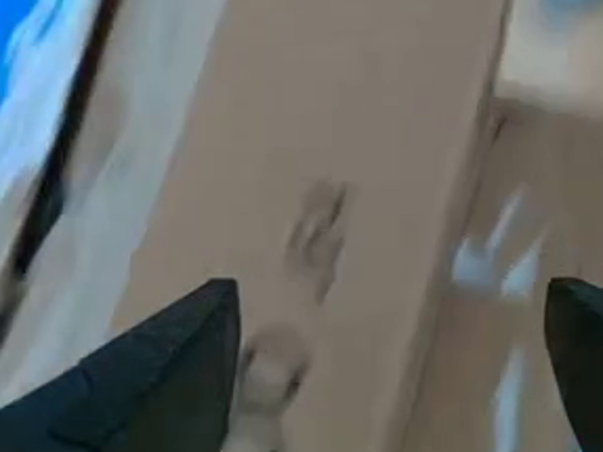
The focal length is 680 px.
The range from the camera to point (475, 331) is 0.300 meters.
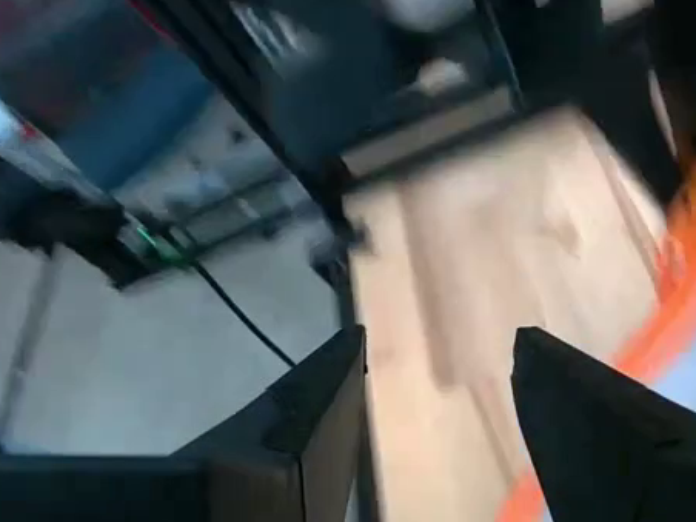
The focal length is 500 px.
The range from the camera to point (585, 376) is 0.076 meters.
